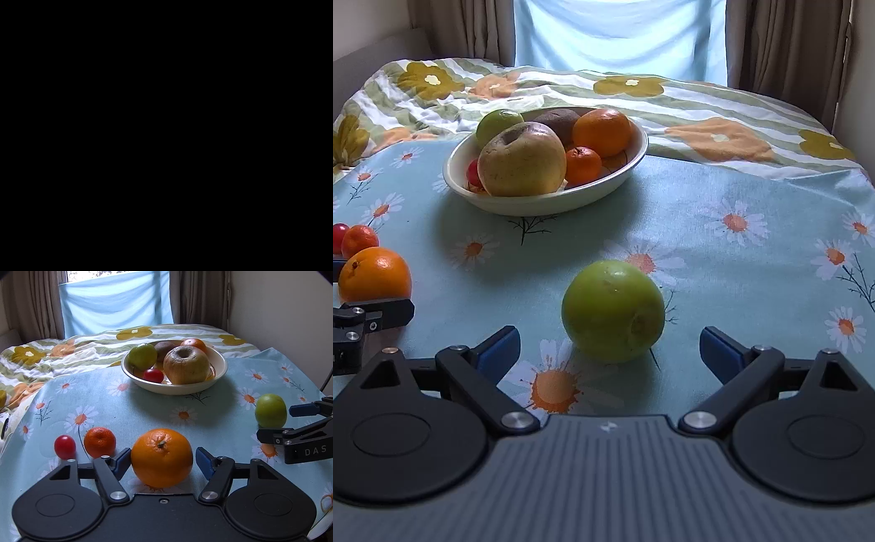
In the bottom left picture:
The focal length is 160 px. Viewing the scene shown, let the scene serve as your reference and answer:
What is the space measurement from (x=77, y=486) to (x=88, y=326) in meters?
1.650

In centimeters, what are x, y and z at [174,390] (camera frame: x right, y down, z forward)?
(1.5, -3.5, 21.8)

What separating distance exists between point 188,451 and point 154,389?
4.94 inches

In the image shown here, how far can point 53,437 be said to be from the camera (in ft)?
0.636

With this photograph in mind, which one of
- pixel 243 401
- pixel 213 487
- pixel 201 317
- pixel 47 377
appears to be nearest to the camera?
pixel 213 487

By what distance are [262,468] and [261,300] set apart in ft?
4.031

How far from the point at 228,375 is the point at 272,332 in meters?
0.891

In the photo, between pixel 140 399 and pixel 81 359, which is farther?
pixel 81 359

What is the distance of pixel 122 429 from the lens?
20.4 cm

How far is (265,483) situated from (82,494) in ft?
0.294

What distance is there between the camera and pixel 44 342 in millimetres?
980

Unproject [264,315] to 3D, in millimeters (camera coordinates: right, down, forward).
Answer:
(706, -698, 747)

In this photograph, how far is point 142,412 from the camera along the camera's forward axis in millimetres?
224

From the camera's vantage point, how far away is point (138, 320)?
4.294 ft

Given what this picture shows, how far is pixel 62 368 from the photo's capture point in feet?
2.424

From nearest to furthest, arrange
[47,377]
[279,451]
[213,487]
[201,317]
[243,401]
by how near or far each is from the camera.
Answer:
[213,487]
[279,451]
[243,401]
[47,377]
[201,317]

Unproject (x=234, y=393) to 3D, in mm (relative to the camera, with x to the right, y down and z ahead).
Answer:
(122, -39, 250)

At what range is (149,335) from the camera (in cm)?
93.2

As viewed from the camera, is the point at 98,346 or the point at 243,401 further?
the point at 98,346

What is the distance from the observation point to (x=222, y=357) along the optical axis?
0.275 meters

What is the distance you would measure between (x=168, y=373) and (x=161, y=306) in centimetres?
145.3

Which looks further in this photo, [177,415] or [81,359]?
[81,359]

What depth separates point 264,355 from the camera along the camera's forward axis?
1.268 feet
